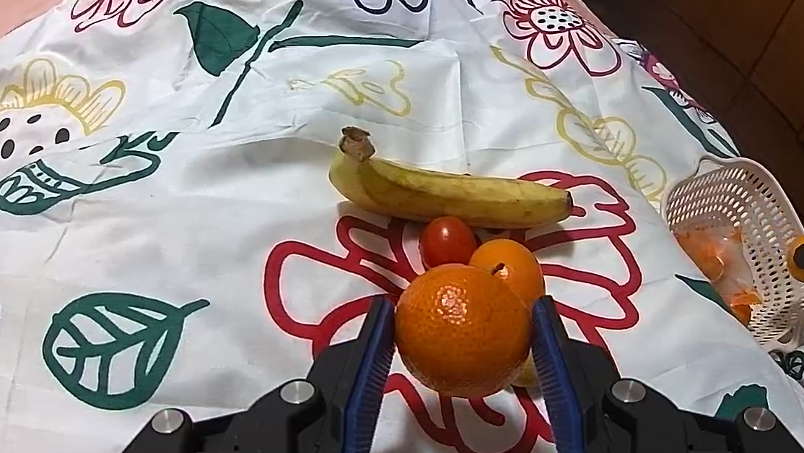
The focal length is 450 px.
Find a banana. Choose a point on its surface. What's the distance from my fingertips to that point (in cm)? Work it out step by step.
Where the fingertips would meet: pixel (458, 314), depth: about 13.1 cm
Banana: pixel (390, 188), depth: about 21.1 cm
Forward = object depth - fingertip depth = 21.1 - 13.1 = 8.0 cm
Right of the fingertips: about -3.3 cm
Down from the fingertips: about -3.9 cm
Total distance = sqrt(forward^2 + right^2 + down^2) = sqrt(8.0^2 + (-3.3)^2 + (-3.9)^2) = 9.5 cm
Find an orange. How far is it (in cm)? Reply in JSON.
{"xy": [462, 329], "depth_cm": 10.5}
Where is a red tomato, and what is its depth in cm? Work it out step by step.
Location: (446, 240)
Edge pixels: (419, 244), (475, 237)
Span in the image = sqrt((475 - 419)^2 + (244 - 237)^2) = 56 px
Physical span: about 2.7 cm
Distance from the camera = focal length * physical span / span in the image = 450 * 2.7 / 56 = 21.7 cm
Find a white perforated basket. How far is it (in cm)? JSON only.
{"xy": [735, 191], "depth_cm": 38.3}
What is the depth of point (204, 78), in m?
0.339
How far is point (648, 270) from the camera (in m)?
0.223
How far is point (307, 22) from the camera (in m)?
0.378
